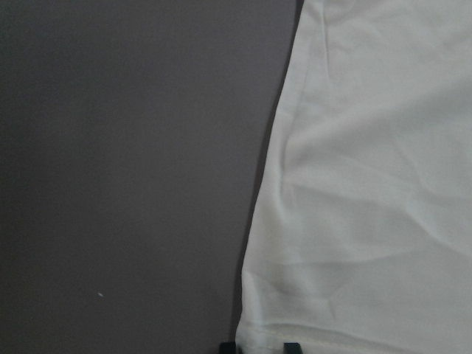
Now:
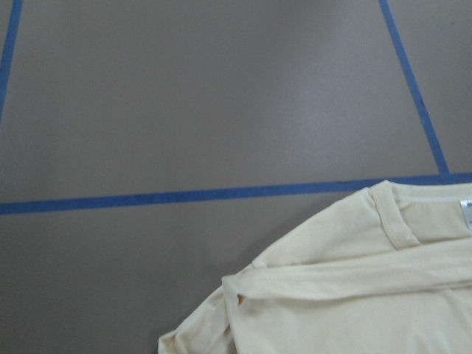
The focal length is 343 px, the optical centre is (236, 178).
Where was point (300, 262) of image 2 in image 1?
out of view
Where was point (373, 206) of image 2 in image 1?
out of view
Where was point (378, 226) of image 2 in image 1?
out of view
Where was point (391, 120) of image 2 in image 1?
out of view
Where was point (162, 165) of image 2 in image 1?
out of view
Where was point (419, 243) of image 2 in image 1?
out of view
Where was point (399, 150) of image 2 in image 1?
out of view
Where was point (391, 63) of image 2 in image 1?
out of view
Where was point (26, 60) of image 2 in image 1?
out of view
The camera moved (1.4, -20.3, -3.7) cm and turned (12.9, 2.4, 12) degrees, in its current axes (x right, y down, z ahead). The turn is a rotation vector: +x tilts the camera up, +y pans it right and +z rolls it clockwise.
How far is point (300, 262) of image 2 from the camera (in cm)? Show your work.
In image 1: out of view, so can't triangulate
Depth by eye ~ 26.6 cm
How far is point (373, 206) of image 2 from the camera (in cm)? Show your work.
In image 1: out of view, so can't triangulate
Depth by eye ~ 28.4 cm
